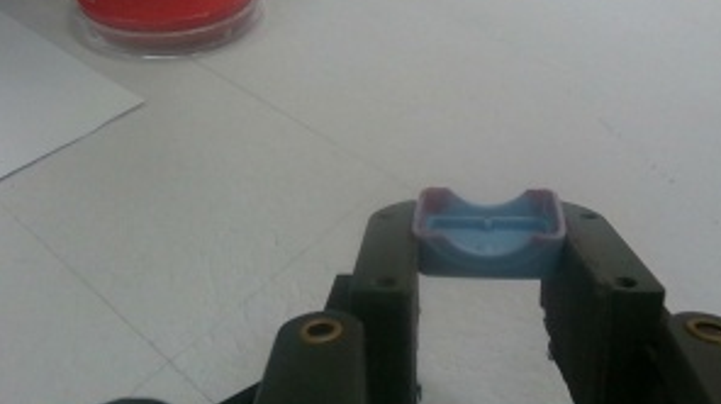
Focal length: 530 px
The actual length of the blue cap is close to 2 cm.
A grasp on the blue cap requires a jaw opening of about 1 cm.
The depth at the paper is 20 cm.
